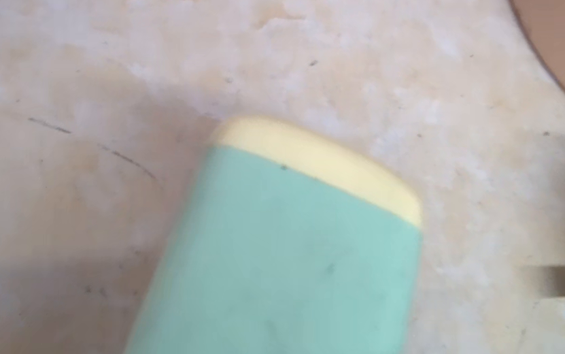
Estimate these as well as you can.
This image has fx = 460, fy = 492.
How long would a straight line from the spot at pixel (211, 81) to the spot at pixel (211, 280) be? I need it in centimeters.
12.2 centimeters
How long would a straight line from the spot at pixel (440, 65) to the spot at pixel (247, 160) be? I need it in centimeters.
16.9 centimeters
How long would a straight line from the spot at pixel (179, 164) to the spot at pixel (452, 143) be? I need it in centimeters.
12.7 centimeters
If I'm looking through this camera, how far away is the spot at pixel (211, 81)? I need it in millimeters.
195 millimeters
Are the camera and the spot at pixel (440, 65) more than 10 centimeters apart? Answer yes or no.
yes
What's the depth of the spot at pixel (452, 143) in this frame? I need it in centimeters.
21.7 centimeters
